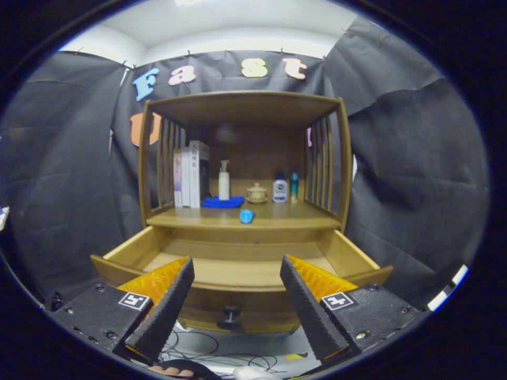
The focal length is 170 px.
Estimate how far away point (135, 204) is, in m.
1.087
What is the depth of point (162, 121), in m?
0.467
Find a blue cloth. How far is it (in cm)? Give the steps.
Location: (210, 202)
Edges: (203, 202), (243, 202)
Size in pixels = 243 - 203 = 40 px
True size ≈ 14.6 cm
Depth = focal length × true size / size in pixels = 170 × 14.6 / 40 = 62.0 cm
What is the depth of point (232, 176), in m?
0.724
